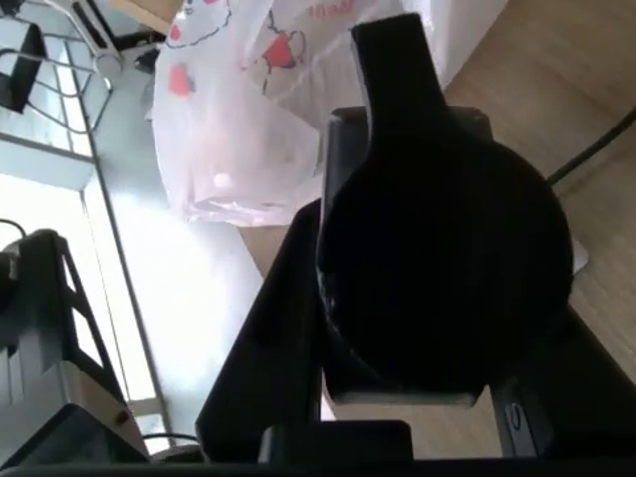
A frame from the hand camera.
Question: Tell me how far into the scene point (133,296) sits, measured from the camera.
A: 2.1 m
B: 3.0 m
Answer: A

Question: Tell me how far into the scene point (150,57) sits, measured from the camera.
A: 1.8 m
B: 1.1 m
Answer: A

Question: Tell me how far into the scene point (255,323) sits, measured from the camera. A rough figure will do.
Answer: 0.1 m

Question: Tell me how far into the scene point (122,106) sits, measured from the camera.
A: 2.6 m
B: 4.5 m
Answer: A

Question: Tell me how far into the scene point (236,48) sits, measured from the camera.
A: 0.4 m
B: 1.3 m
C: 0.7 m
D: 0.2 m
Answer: A

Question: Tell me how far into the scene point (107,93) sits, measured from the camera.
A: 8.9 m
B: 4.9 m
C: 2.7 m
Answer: C

